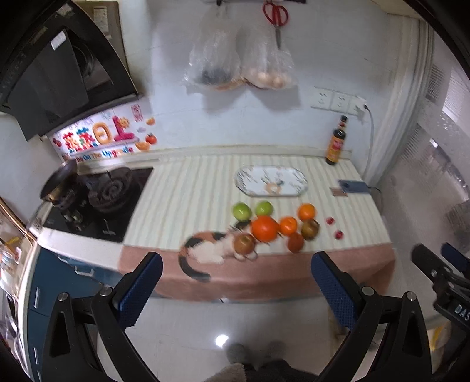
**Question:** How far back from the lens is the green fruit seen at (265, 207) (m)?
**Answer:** 0.556 m

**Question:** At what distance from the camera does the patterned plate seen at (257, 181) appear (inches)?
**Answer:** 26.6 in

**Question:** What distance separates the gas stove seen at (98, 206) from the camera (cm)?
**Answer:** 59.6 cm

